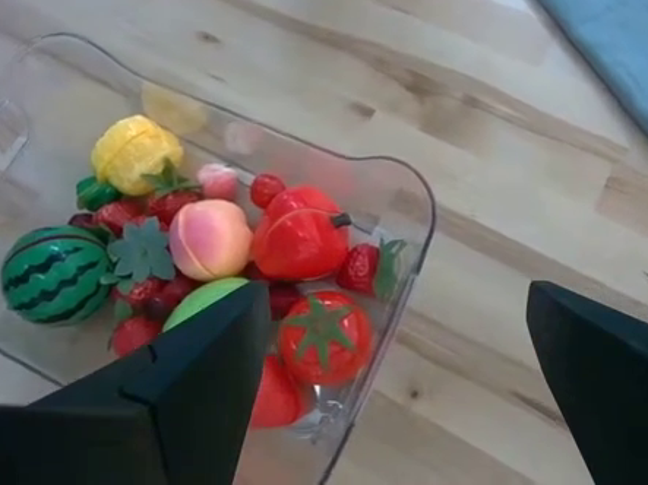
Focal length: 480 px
Question: What direction should the gripper shift laterally to get closer to the striped melon?
A: right
B: left
Answer: B

Question: If the gripper has to avoid the red strawberry at (136,332), which way should it move vertically in the image, up or down?
A: up
B: down
Answer: A

Question: Given the location of the striped melon at (54,266), what camera-frame translation (left/right, up/down, forward/back) would bring the tomato at (325,333) to it?
A: right: 15.9 centimeters, then down: 3.6 centimeters, then forward: 1.0 centimeters
B: left: 15.9 centimeters, then down: 3.6 centimeters, then forward: 1.0 centimeters
C: left: 15.9 centimeters, then up: 3.6 centimeters, then forward: 1.0 centimeters
D: right: 15.9 centimeters, then up: 3.6 centimeters, then forward: 1.0 centimeters
Answer: C

